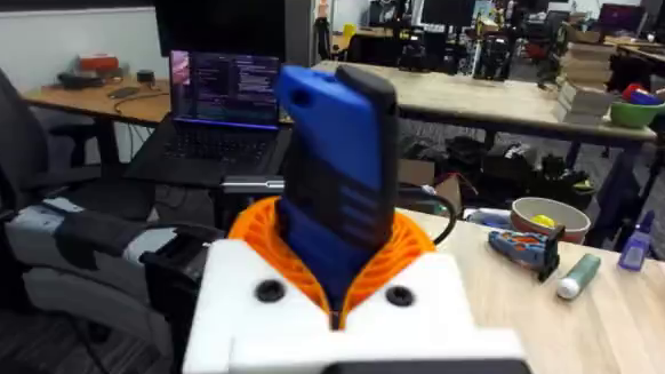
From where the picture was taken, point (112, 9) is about 7 ft away.
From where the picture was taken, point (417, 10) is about 14 ft away.
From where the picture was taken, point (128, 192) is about 5 ft away.
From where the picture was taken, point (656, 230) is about 8 ft away.
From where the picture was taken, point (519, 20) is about 10 ft away.
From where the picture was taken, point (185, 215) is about 8 ft away.
